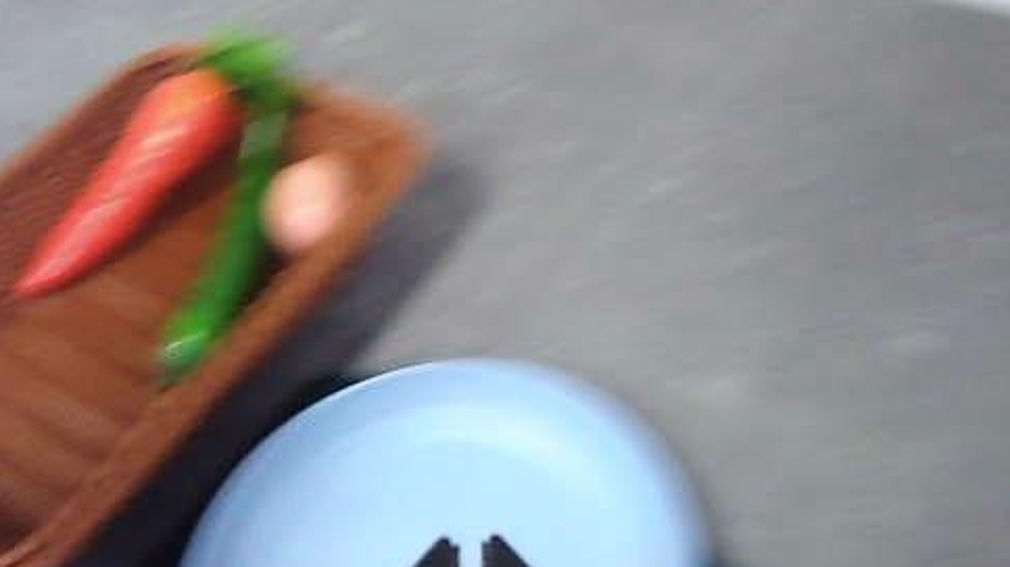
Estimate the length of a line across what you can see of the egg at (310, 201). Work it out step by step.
Physical size ~ 5.2 cm
Opposite edges: (264, 224), (354, 180)
Size in the image = sqrt((354 - 264)**2 + (224 - 180)**2) = 100 px
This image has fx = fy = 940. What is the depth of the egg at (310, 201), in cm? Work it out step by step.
Depth = focal length * physical size / size in the image = 940 * 5.2 / 100 = 48.9 cm
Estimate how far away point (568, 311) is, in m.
0.486
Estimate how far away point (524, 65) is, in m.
0.616
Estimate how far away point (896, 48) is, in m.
0.590
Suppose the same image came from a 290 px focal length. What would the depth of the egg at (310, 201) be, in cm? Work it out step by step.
Depth = focal length * physical size / size in the image = 290 * 5.2 / 100 = 15.1 cm
